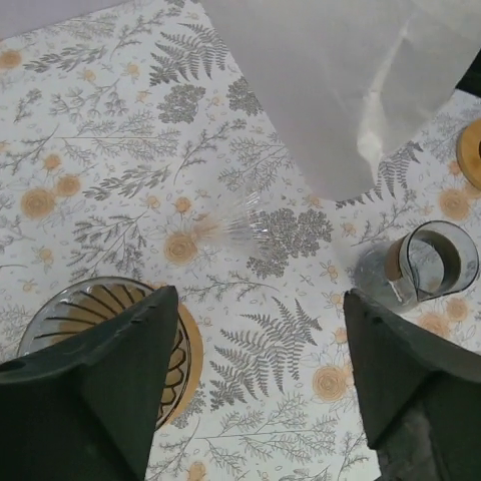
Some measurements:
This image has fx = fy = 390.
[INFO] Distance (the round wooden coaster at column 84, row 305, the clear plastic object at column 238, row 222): 249 mm
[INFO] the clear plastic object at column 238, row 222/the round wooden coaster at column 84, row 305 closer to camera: the round wooden coaster
